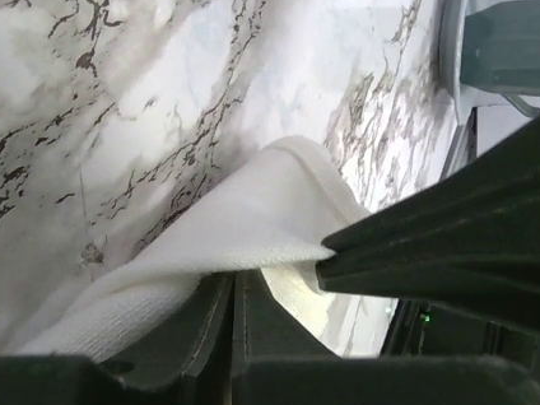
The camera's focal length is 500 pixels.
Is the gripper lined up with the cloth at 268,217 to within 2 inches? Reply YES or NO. YES
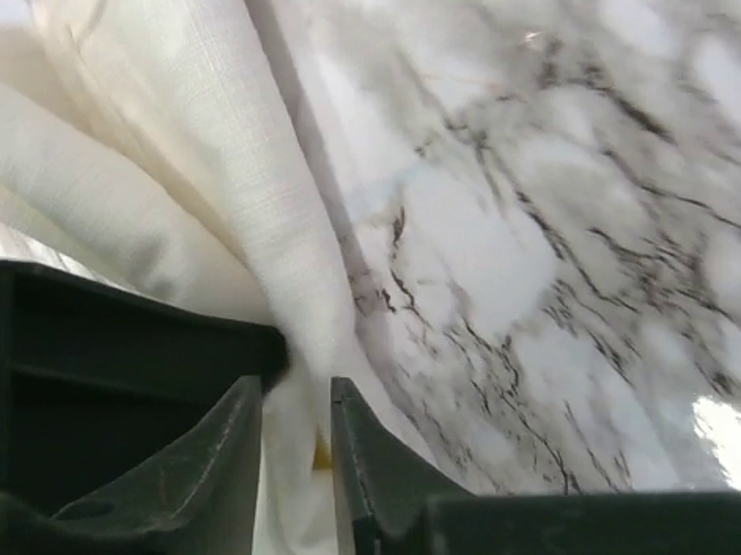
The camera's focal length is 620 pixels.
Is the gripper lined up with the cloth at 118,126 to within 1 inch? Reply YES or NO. NO
